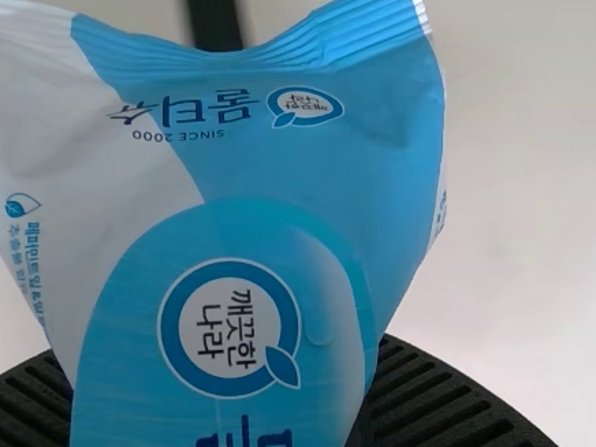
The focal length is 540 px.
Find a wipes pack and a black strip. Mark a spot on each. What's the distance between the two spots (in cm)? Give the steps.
Wipes pack: pixel (238, 308), depth: about 7.4 cm
Black strip: pixel (211, 4), depth: about 17.7 cm
Difference across the image: about 10.1 cm
Depth difference = 17.7 - 7.4 = 10.3 cm
Straight-line distance = sqrt(difference across the image^2 + depth difference^2) = sqrt(10.1^2 + 10.3^2) = 14.4 cm
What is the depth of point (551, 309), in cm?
19.2
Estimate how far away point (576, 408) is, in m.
0.197
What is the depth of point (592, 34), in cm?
18.0
